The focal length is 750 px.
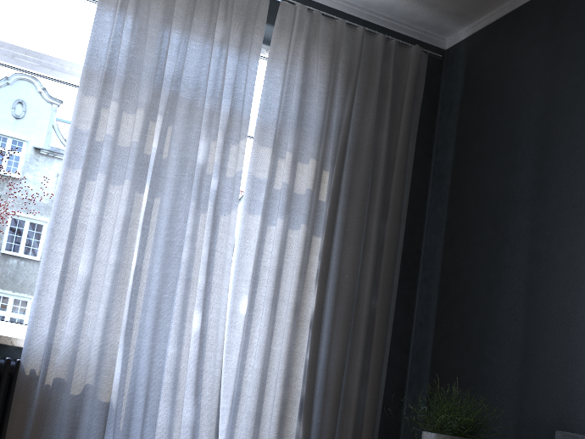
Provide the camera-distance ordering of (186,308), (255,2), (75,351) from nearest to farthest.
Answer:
(75,351)
(186,308)
(255,2)

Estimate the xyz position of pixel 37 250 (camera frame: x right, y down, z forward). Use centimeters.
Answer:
(-125, 15, 362)

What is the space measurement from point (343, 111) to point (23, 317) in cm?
195

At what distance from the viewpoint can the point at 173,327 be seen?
343cm

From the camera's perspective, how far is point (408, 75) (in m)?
4.22

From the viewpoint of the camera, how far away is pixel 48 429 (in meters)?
3.15

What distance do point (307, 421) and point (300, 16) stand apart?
206cm

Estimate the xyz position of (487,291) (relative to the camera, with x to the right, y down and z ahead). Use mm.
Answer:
(952, 356, 3750)

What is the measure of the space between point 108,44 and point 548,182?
7.04 ft

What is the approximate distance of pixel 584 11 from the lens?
362 cm

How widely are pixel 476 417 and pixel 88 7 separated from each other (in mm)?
2782

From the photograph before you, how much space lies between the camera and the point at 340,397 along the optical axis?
12.2 feet

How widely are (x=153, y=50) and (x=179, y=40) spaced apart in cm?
14

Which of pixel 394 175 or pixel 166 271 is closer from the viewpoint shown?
pixel 166 271

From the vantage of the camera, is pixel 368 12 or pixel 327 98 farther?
pixel 368 12

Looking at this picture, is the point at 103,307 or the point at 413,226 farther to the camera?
the point at 413,226

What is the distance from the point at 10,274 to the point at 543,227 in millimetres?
2513

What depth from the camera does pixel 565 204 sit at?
11.2 feet

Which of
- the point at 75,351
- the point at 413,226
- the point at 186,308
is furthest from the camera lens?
the point at 413,226

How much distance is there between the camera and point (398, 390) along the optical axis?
13.5 feet

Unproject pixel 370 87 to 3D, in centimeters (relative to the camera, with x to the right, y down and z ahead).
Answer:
(42, -71, 413)

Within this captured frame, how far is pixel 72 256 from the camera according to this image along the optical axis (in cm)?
326

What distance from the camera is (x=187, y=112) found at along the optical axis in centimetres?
365
